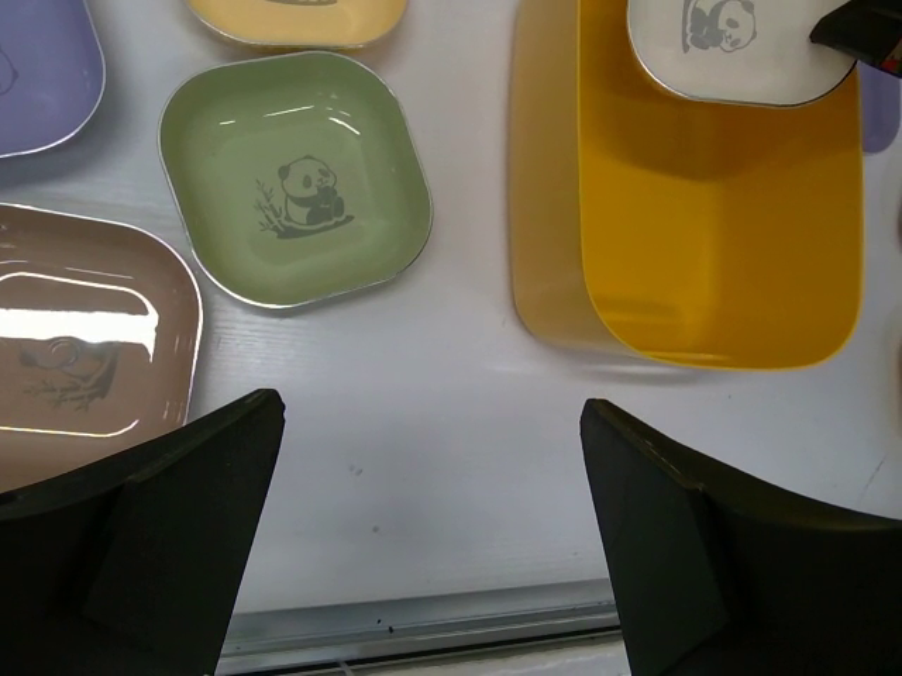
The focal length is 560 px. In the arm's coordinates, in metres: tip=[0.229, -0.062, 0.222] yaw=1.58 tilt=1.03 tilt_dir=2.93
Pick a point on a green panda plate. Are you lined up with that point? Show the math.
Green panda plate: at (289, 154)
Where the gripper would land, going straight down: (328, 402)
Error right in the picture ≈ -0.031 m
Error up in the picture ≈ 0.157 m
Picture right, in the arm's axes = (cos(yaw), sin(yaw)) = (cos(1.58), sin(1.58)) = (-0.009, 1.000)
Picture up, in the arm's axes = (-sin(yaw), cos(yaw)) = (-1.000, -0.009)
Move = error right × picture right + error up × picture up = -0.031 × (-0.009, 1.000) + 0.157 × (-1.000, -0.009) = (-0.157, -0.032) m
New position = tip + move = (0.229, -0.062) + (-0.157, -0.032) = (0.072, -0.094) m
Length of the move = √((-0.157)² + (-0.032)²) = 0.160 m
Lined up (within 0.02 m)? 0.160 ≥ 0.02, so no
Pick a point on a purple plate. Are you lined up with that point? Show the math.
Purple plate: at (51, 57)
Where the gripper would land, going straight down: (328, 402)
Error right in the picture ≈ -0.159 m
Error up in the picture ≈ 0.189 m
Picture right, in the arm's axes = (cos(yaw), sin(yaw)) = (cos(1.58), sin(1.58)) = (-0.009, 1.000)
Picture up, in the arm's axes = (-sin(yaw), cos(yaw)) = (-1.000, -0.009)
Move = error right × picture right + error up × picture up = -0.159 × (-0.009, 1.000) + 0.189 × (-1.000, -0.009) = (-0.188, -0.161) m
New position = tip + move = (0.229, -0.062) + (-0.188, -0.161) = (0.041, -0.223) m
Length of the move = √((-0.188)² + (-0.161)²) = 0.248 m
Lined up (within 0.02 m)? 0.248 ≥ 0.02, so no
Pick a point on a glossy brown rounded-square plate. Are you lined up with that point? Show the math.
Glossy brown rounded-square plate: at (102, 316)
Where the gripper would land, going straight down: (328, 402)
Error right in the picture ≈ -0.128 m
Error up in the picture ≈ 0.047 m
Picture right, in the arm's axes = (cos(yaw), sin(yaw)) = (cos(1.58), sin(1.58)) = (-0.009, 1.000)
Picture up, in the arm's axes = (-sin(yaw), cos(yaw)) = (-1.000, -0.009)
Move = error right × picture right + error up × picture up = -0.128 × (-0.009, 1.000) + 0.047 × (-1.000, -0.009) = (-0.046, -0.128) m
New position = tip + move = (0.229, -0.062) + (-0.046, -0.128) = (0.183, -0.190) m
Length of the move = √((-0.046)² + (-0.128)²) = 0.136 m
Lined up (within 0.02 m)? 0.136 ≥ 0.02, so no
